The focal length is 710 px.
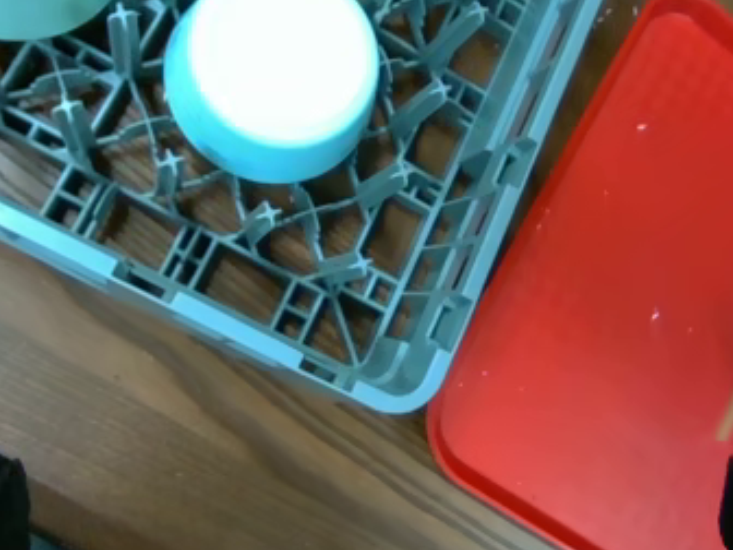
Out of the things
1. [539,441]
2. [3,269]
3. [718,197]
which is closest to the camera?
[3,269]

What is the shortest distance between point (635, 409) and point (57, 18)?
0.44m

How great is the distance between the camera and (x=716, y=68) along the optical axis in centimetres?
54.0

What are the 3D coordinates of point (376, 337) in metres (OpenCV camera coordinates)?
(0.006, 0.037, 0.434)

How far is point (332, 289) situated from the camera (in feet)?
1.40

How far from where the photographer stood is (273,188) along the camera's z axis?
1.400 ft

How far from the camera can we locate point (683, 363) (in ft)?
1.69

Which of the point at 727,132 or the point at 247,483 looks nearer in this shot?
the point at 247,483

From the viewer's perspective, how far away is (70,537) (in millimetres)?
398

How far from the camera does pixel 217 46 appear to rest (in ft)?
1.11

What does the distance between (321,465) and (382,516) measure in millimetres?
51

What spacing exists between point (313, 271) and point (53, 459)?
0.18 m

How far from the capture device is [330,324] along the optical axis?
43.6 centimetres

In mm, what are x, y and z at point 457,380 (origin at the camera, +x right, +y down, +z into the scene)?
(59, 68, 464)

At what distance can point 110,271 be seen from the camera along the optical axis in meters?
0.31

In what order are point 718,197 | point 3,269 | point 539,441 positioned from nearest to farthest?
point 3,269, point 539,441, point 718,197

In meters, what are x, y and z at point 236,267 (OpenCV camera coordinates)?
(-0.078, -0.005, 0.426)

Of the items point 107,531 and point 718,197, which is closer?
point 107,531

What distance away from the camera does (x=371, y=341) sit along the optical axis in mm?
435

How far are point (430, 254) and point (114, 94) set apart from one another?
202 mm

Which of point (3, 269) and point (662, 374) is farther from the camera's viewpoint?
point (662, 374)

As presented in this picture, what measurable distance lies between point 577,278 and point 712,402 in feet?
0.47

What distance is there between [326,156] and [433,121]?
0.402ft
